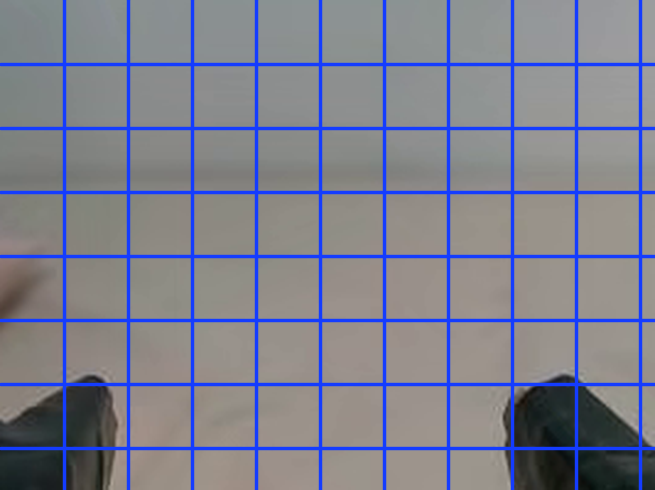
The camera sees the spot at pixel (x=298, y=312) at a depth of 857 millimeters.
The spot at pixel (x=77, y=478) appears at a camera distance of 80 millimeters.
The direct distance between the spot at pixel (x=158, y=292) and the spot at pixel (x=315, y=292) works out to 146 millimeters.
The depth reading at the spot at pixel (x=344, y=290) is 882 millimeters.
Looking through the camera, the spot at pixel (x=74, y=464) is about 81 millimeters away.
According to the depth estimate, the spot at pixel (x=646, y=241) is 905 millimeters from the camera.
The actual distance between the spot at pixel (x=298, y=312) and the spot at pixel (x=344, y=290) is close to 50 millimeters.
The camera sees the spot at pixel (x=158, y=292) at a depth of 905 millimeters.
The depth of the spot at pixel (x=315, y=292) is 882 millimeters.
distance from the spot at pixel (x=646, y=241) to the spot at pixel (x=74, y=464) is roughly 876 millimeters
